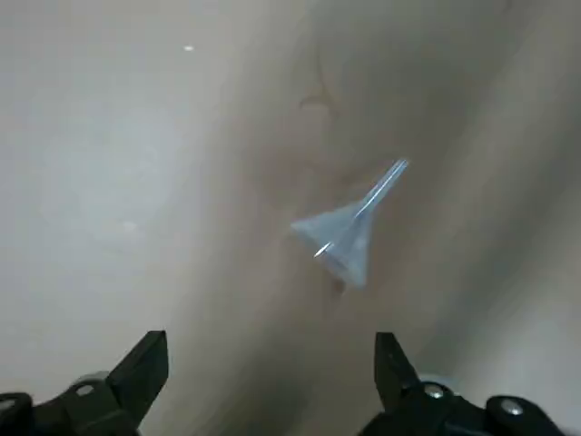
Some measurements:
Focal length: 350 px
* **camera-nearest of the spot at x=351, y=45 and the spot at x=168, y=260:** spot at x=351, y=45
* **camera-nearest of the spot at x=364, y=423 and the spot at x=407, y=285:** spot at x=407, y=285
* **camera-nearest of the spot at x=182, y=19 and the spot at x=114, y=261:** spot at x=182, y=19
